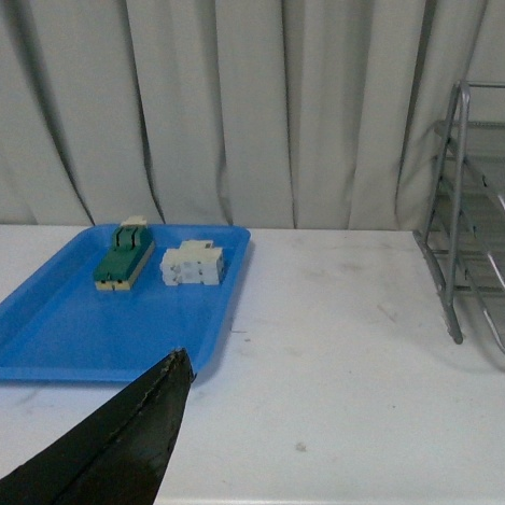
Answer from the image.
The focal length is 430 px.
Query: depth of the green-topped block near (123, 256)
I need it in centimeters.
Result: 59.1 centimeters.
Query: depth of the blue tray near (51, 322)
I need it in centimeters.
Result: 51.5 centimeters.
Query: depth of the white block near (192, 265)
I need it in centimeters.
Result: 57.1 centimeters.
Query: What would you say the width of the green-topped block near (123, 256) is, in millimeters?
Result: 56 millimeters.
